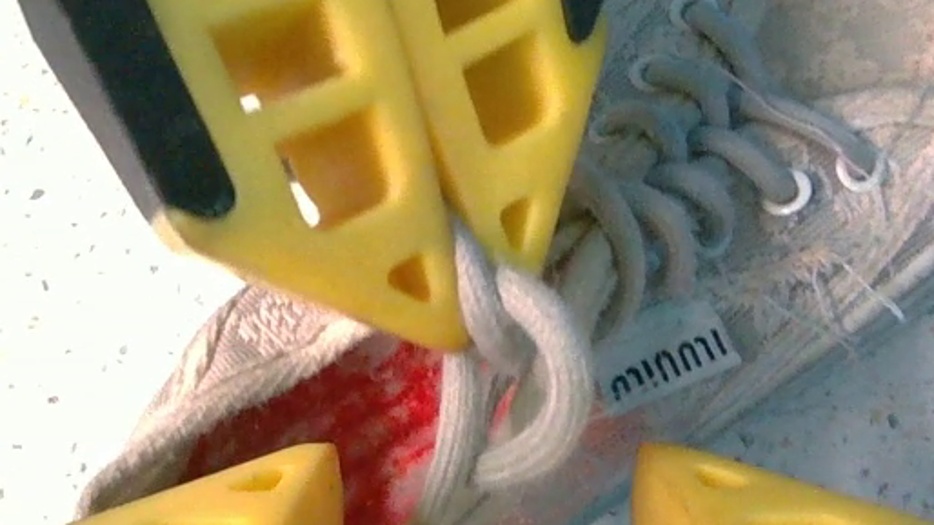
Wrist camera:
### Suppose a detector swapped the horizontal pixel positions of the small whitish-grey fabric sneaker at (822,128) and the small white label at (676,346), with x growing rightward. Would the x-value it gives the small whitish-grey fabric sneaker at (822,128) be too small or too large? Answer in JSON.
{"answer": "too small"}

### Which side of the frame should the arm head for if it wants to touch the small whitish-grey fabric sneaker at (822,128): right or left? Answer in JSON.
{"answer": "right"}

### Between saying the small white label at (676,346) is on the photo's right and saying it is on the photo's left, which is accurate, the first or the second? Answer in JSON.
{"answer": "the first"}

